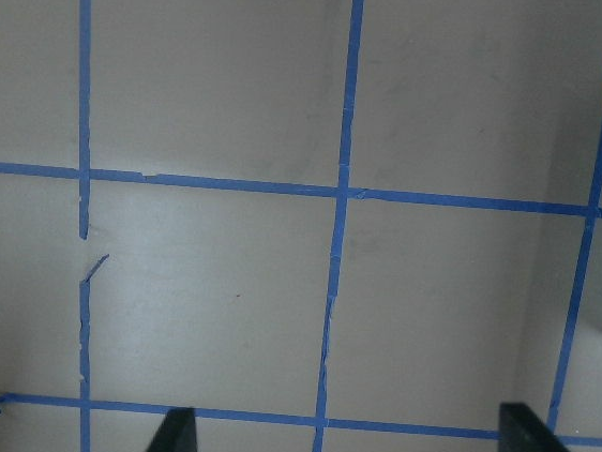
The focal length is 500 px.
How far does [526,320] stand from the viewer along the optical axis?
1.604 ft

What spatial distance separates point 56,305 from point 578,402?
0.540 m

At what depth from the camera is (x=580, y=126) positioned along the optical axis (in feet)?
1.500

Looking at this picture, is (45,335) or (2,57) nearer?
(2,57)

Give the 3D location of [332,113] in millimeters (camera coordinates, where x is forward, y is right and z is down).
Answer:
(462, 29, -104)

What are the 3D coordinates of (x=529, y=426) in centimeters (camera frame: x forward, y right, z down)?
(12.6, 5.9, 5.2)

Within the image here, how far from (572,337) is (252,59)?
1.351ft

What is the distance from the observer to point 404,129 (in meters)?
0.462

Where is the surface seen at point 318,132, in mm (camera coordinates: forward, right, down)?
(465, 16, -87)

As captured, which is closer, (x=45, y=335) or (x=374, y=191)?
(x=374, y=191)

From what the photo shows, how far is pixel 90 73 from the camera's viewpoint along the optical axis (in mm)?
463

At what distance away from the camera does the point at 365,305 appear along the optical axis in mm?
491

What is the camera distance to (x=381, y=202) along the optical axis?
474 mm

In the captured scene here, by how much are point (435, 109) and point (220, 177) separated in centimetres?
21.0

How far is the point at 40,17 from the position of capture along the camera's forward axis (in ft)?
1.497

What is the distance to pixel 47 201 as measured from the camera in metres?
0.484

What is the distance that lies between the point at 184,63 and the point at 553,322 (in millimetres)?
433

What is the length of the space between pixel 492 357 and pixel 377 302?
0.426 feet

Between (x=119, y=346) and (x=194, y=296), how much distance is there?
96mm

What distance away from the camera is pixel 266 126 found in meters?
0.466
